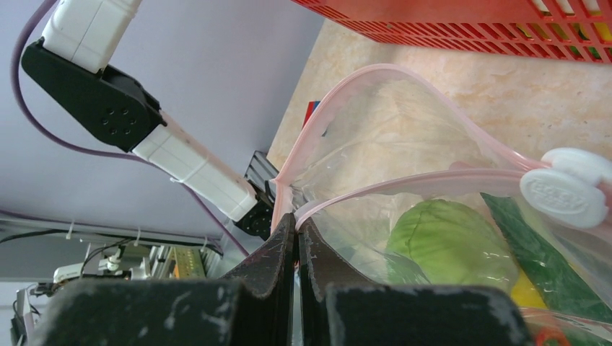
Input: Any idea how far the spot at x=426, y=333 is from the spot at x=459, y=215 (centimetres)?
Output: Straight line: 24.2cm.
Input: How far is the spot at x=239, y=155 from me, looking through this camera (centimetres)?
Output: I'd estimate 83.4cm.
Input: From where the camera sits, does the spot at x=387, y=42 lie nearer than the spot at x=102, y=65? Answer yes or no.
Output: no
